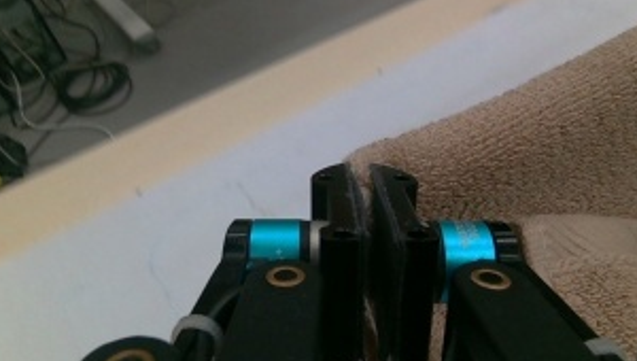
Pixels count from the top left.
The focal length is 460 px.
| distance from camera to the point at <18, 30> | 136.0 centimeters |
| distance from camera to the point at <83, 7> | 159.5 centimeters |
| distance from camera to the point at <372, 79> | 35.6 centimeters |
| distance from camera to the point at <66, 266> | 27.0 centimeters |
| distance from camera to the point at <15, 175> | 109.9 centimeters |
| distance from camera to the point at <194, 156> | 31.9 centimeters |
